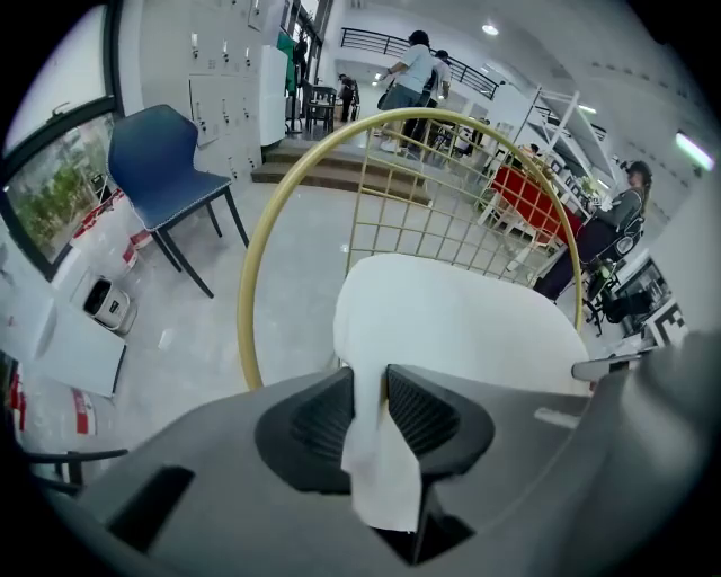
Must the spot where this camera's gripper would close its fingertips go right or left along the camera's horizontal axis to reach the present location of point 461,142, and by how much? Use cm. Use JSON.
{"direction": "right", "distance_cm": 317.6}

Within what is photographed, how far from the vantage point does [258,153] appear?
123.1cm

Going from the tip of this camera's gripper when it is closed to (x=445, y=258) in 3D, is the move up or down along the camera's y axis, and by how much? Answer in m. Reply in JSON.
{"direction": "up", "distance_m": 0.250}

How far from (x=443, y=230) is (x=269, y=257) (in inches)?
53.58

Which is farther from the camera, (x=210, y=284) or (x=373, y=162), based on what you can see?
(x=373, y=162)

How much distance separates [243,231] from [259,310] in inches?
15.30

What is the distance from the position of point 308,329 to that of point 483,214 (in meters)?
2.090

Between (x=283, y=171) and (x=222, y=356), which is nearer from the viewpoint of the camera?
(x=222, y=356)

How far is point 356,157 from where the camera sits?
1604 mm

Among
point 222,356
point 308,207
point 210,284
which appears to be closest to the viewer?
point 222,356

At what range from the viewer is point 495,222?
1832 mm

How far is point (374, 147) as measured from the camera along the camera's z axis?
1822 mm

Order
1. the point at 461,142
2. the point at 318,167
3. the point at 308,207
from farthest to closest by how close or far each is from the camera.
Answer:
the point at 461,142
the point at 318,167
the point at 308,207

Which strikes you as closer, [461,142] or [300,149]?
[300,149]

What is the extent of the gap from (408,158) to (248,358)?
239.9 centimetres

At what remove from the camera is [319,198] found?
127.8cm

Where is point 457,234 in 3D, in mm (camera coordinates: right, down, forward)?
(854, -466, 1414)

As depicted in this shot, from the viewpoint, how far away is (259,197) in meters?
1.165

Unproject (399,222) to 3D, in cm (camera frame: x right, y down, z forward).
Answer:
(27.8, -50.5, 129.6)

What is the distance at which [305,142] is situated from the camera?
1.537 m

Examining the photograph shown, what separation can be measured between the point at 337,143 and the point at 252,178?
1.760 metres

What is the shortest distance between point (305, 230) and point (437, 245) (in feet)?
3.127

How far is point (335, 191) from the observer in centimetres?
140.5

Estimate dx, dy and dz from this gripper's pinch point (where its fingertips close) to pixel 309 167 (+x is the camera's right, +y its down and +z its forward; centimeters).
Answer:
(-5.5, -15.5, 1.5)

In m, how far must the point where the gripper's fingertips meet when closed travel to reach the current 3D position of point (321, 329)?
0.615

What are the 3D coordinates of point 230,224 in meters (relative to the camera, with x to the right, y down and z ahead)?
(-0.890, -0.406, 0.927)

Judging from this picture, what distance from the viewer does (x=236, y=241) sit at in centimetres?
85.7
